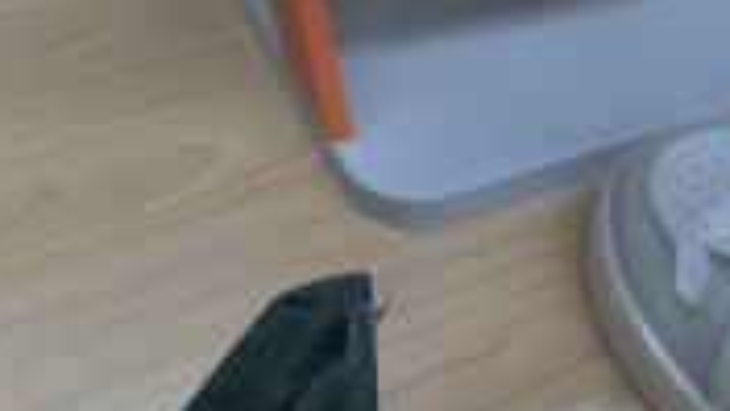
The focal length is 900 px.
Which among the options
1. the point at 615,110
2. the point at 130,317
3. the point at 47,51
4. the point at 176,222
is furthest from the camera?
the point at 47,51

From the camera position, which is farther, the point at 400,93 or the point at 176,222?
the point at 400,93

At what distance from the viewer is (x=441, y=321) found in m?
0.238

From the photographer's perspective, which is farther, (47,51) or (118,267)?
(47,51)

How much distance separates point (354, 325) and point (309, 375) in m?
0.012

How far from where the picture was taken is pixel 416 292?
24.4cm

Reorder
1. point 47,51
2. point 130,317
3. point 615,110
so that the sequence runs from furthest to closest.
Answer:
point 47,51
point 615,110
point 130,317

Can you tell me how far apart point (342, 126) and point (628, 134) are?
0.087 meters

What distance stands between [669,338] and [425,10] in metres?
0.153

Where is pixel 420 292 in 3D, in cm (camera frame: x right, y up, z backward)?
(1.6, -2.4, -24.4)

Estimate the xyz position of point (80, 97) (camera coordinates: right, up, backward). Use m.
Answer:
(-0.082, 0.031, -0.290)

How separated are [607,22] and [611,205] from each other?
0.104 m

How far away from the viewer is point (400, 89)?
28.4cm

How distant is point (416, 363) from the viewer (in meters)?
0.230

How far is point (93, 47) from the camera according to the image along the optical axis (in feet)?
1.000

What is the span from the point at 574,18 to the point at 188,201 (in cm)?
14.5

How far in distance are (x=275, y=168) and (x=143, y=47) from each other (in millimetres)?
66

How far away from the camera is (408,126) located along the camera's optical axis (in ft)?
0.897

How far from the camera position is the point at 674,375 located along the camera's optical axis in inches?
8.04

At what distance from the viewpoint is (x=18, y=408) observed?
0.726ft

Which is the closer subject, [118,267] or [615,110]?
[118,267]

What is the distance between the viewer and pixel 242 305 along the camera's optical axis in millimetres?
241

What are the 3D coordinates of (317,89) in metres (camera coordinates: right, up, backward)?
(-0.012, 0.031, -0.258)
